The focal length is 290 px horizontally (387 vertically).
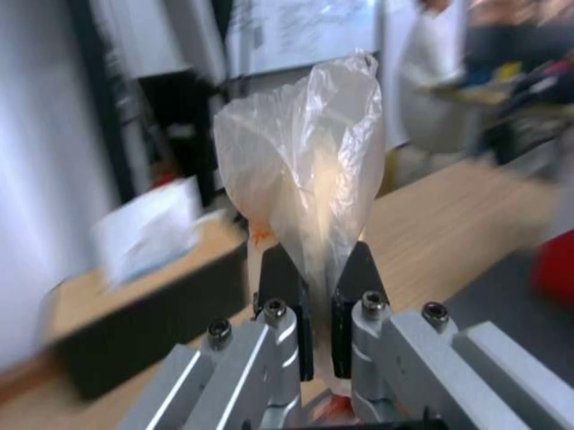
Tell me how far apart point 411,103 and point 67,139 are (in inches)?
71.61

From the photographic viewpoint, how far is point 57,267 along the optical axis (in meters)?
0.369

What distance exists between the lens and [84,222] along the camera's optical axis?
508 millimetres

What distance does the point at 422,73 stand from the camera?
177.0cm

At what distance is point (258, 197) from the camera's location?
121 mm

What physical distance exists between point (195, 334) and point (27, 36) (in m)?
0.415

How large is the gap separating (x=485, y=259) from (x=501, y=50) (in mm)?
1036

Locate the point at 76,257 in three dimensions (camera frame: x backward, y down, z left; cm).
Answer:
(-43.7, 4.6, 31.9)

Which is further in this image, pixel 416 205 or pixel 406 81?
pixel 406 81

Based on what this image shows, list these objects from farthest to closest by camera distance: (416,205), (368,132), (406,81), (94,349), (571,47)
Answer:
(406,81), (571,47), (416,205), (94,349), (368,132)

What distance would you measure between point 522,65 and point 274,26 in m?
1.547

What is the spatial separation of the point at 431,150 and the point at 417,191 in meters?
1.256

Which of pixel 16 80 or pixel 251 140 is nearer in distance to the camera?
pixel 251 140

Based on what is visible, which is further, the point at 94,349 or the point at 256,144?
the point at 94,349

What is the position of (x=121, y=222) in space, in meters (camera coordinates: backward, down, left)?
(-0.354, 0.005, 0.201)

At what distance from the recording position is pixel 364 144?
0.113 meters

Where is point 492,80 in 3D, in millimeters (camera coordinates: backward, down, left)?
(-1214, -436, -877)

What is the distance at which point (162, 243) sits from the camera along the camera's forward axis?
0.352 meters

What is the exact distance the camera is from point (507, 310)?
0.365 metres

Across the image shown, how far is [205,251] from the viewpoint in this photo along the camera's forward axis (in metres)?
0.386

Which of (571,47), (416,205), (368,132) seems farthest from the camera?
(571,47)

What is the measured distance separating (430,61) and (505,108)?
26.75 inches

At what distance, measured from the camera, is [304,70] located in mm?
2402
